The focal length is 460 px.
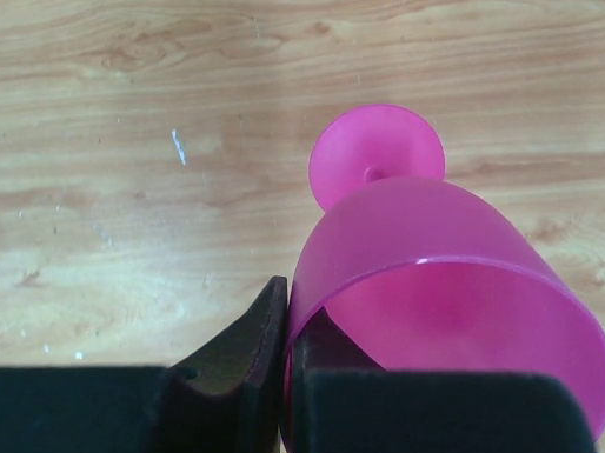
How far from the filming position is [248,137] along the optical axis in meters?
0.344

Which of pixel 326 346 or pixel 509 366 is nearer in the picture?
pixel 326 346

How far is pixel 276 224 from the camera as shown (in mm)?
353

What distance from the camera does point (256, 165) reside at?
0.347 meters

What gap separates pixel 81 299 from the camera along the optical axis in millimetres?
361

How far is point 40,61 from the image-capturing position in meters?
0.336

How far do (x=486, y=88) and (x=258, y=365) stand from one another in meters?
0.323

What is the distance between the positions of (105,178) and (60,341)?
0.451 feet

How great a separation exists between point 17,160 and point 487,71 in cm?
35.8

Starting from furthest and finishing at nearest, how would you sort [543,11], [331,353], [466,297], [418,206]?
1. [543,11]
2. [466,297]
3. [418,206]
4. [331,353]

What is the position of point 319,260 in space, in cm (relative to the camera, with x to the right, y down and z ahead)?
(0.4, 0.9, 11.7)

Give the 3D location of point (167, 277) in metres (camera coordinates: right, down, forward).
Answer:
(-0.105, 0.040, 0.359)

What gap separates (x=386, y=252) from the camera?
0.328ft

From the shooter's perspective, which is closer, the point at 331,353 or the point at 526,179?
the point at 331,353

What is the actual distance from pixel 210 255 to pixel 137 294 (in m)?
0.066

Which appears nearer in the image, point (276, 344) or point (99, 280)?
point (276, 344)

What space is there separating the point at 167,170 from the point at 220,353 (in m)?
0.282

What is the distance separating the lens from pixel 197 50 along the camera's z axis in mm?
335

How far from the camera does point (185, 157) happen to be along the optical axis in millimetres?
346

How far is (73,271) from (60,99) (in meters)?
0.130

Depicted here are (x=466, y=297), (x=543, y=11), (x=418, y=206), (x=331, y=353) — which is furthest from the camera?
(x=543, y=11)

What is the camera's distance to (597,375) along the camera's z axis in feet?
0.348

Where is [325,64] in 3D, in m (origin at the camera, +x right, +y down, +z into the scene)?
(0.017, -0.119, 0.336)
